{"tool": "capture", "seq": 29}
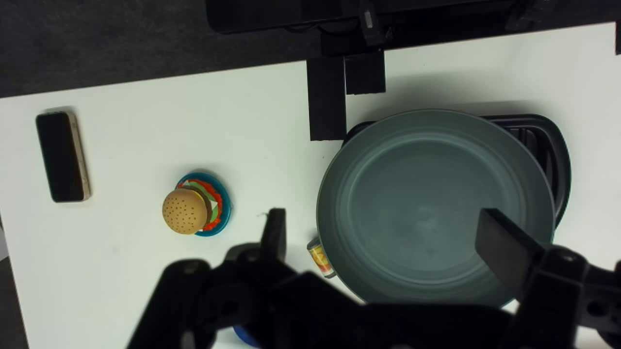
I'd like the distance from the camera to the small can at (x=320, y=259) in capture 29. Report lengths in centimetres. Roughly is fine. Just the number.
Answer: 48
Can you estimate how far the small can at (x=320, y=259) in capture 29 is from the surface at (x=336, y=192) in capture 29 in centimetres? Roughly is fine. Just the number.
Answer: 10
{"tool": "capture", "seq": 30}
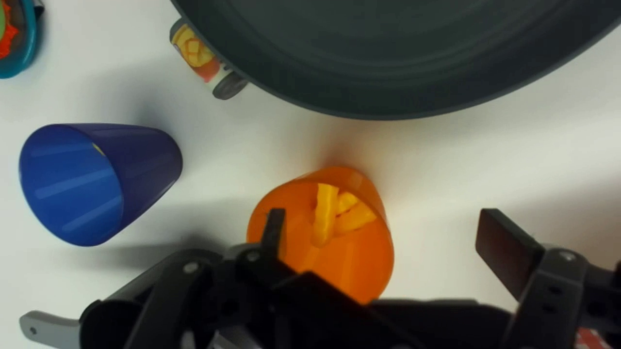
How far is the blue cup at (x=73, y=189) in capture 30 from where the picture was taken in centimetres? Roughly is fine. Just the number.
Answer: 25
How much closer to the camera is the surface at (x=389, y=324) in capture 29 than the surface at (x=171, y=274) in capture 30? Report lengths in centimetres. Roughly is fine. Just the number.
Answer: 3
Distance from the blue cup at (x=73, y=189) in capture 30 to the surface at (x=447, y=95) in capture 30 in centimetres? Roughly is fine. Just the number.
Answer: 25
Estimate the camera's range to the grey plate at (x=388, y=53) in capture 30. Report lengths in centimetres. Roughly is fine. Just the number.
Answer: 20
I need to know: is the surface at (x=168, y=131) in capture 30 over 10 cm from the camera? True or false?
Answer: True.
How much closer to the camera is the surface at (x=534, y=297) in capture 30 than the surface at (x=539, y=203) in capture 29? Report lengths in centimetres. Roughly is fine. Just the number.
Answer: 29
